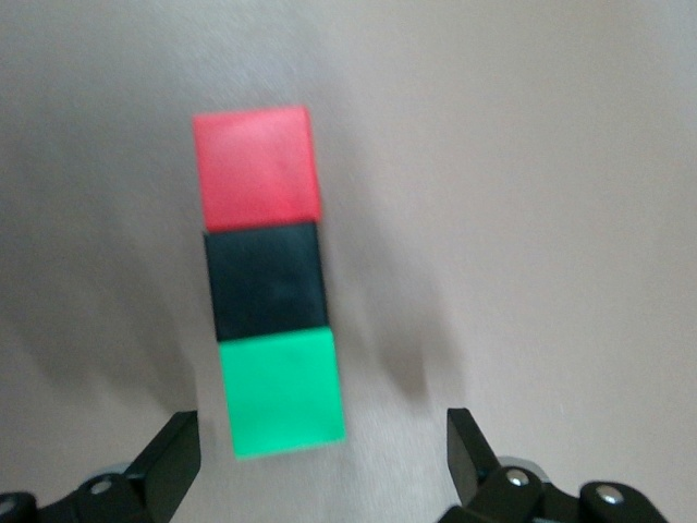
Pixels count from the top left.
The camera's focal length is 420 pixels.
Operator: What is the full left/right, up/down, forward/back move of the jaws toward the green cube? Roughly is fine. Answer in a sentence.
Robot: From the current fingertip position, the green cube is reached by moving 1 cm to the left, 3 cm up and 4 cm back.
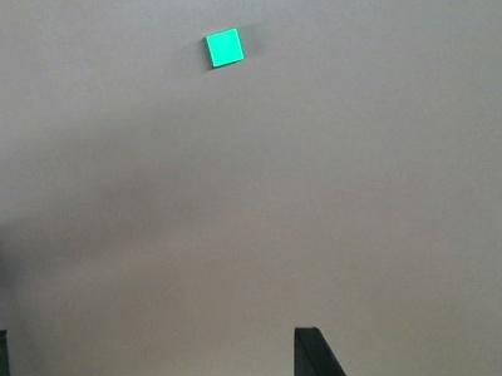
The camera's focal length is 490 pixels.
Operator: What is the full left/right, up/down, forward/back move of the jaws toward the green cube? Roughly is fine. Answer in a sentence.
Robot: From the current fingertip position, the green cube is reached by moving 6 cm to the right, 14 cm up and 40 cm forward.
